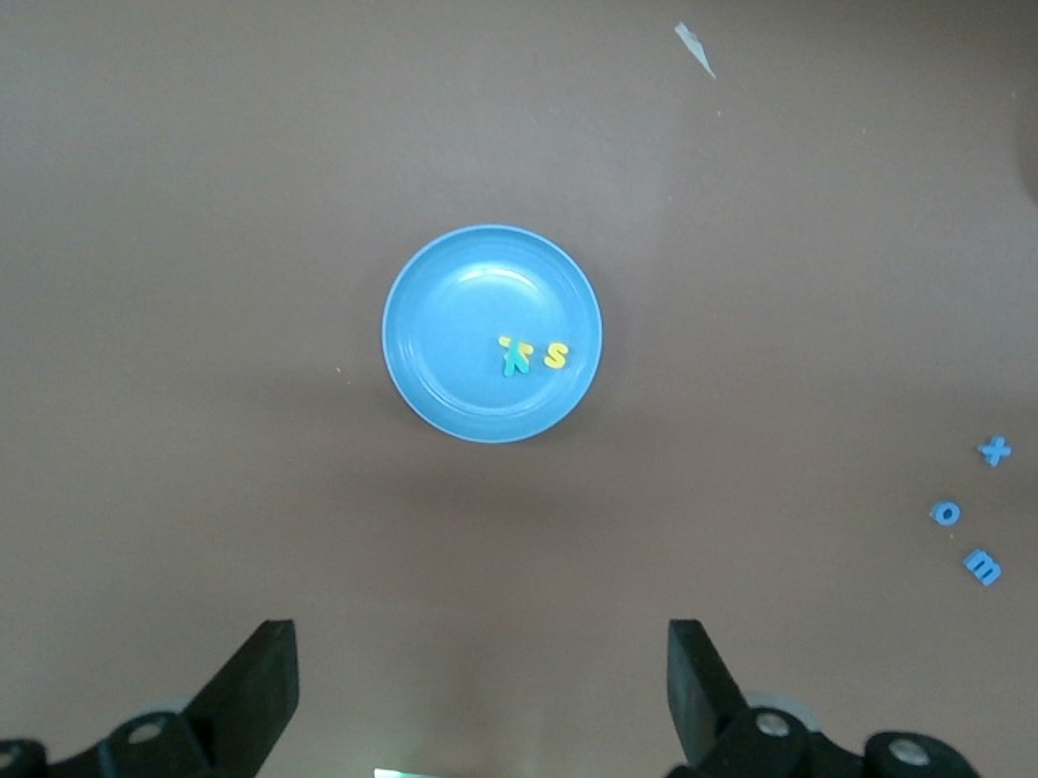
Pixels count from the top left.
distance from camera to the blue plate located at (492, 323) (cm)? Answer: 58.4 cm
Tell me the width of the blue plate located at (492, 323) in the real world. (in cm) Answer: 19.6 cm
